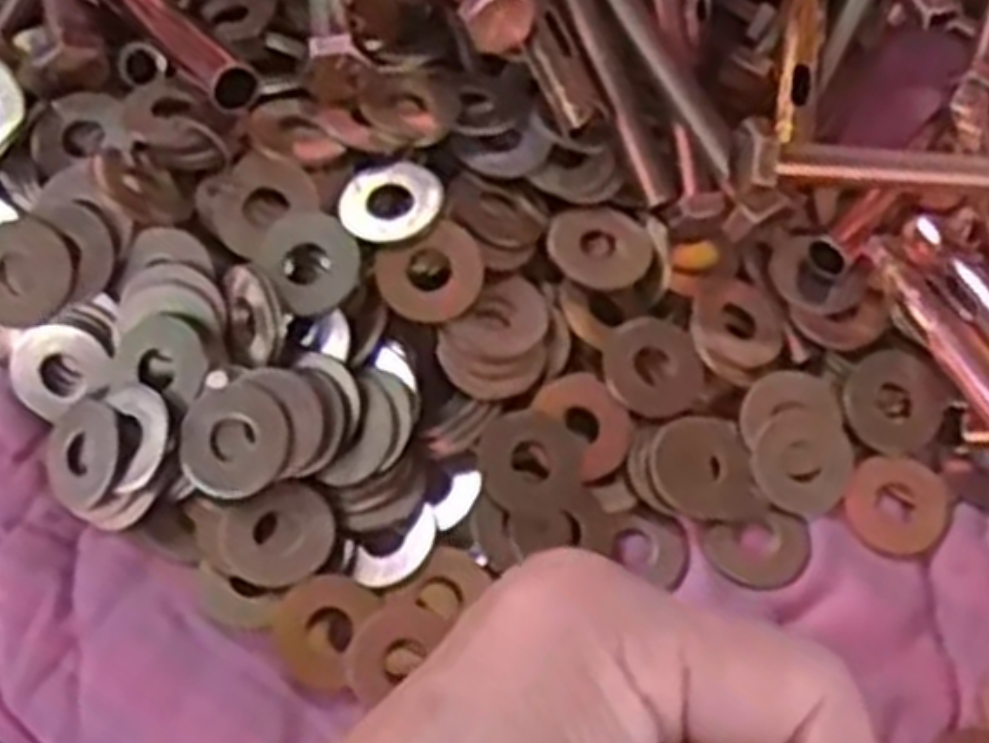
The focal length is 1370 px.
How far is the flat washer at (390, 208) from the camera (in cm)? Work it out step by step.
Opposite edges: (336, 203), (444, 203)
Physical size ≈ 2.5 cm
Apparent size = 444 - 336 = 108 px
Distance = focal length * physical size / apparent size = 1370 * 2.5 / 108 = 31.7 cm
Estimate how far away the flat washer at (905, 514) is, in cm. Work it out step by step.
Opposite edges: (842, 506), (954, 506)
Physical size ≈ 2.7 cm
Apparent size = 954 - 842 = 112 px
Distance = focal length * physical size / apparent size = 1370 * 2.7 / 112 = 33.0 cm
